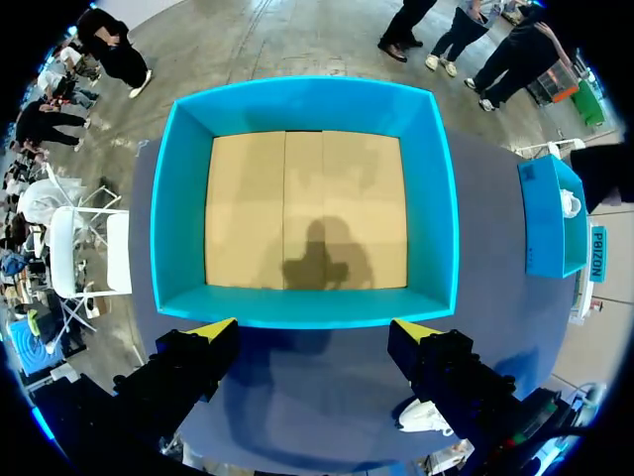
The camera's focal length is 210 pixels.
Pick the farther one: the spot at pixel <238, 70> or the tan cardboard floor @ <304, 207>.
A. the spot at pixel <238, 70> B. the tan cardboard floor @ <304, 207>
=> A. the spot at pixel <238, 70>
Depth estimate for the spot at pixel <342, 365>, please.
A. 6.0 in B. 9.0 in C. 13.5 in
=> C. 13.5 in
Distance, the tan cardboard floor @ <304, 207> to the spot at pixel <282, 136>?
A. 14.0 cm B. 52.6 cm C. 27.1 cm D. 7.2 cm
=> A. 14.0 cm
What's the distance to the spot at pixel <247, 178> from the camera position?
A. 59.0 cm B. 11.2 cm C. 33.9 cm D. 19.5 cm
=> C. 33.9 cm
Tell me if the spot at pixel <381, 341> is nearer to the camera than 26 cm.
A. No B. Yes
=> A. No
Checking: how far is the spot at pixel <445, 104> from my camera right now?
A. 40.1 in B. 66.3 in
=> A. 40.1 in
